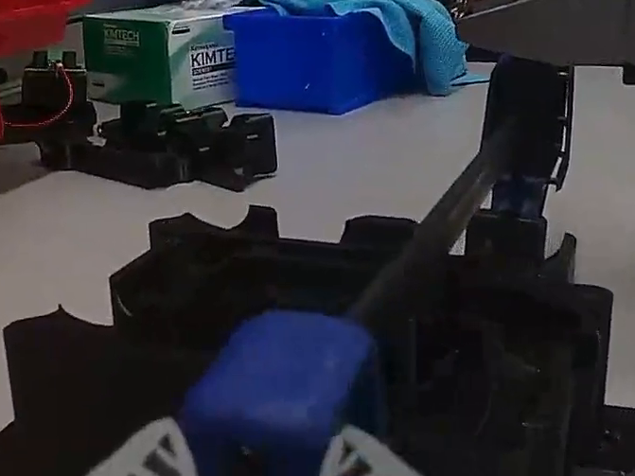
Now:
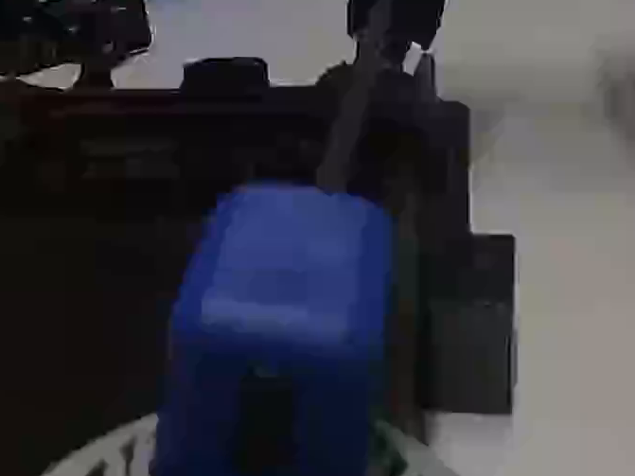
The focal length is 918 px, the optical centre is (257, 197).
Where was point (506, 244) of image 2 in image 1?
out of view
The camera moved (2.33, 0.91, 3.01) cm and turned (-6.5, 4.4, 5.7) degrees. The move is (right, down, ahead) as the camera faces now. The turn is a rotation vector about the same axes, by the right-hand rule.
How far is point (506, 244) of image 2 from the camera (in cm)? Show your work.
Match in image 1: out of view, so can't triangulate
Depth by eye ≈ 20.0 cm
